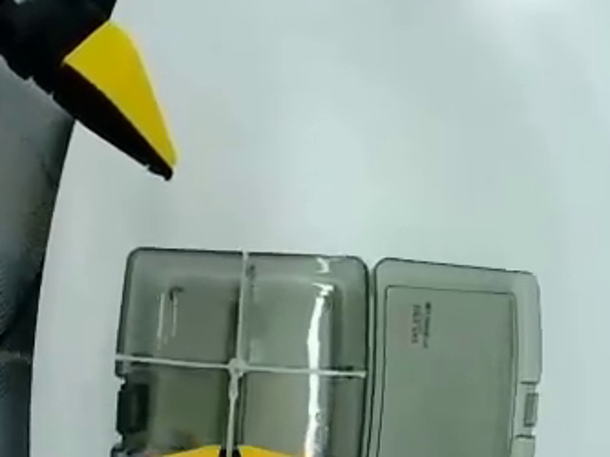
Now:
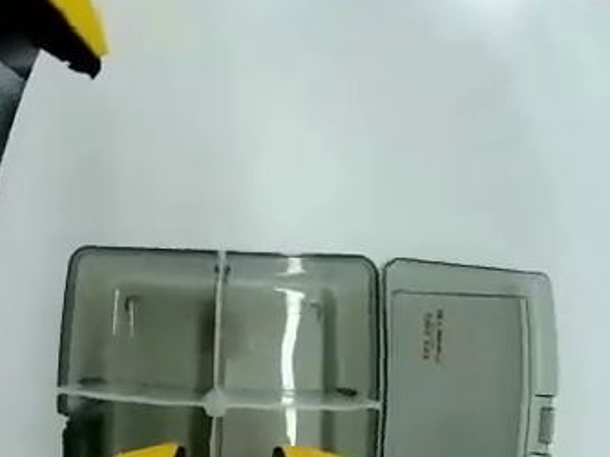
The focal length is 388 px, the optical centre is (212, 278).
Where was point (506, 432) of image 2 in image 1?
[492, 413]
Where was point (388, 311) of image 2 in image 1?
[379, 302]
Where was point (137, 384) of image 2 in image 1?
[178, 359]
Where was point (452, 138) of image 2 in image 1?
[453, 150]
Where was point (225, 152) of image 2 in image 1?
[253, 168]
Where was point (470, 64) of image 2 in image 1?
[476, 78]
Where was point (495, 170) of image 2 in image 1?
[494, 179]
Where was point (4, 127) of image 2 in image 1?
[63, 143]
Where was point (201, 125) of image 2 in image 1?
[233, 145]
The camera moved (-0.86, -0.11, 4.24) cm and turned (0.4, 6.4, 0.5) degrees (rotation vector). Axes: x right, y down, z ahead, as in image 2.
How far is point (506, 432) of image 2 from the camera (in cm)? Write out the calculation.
Match in image 1: (492, 413)
Lens distortion: too large to triangulate
Estimated depth: about 14.3 cm
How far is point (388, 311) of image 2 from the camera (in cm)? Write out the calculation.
Match in image 1: (379, 302)
Lens distortion: too large to triangulate
Estimated depth: about 14.7 cm
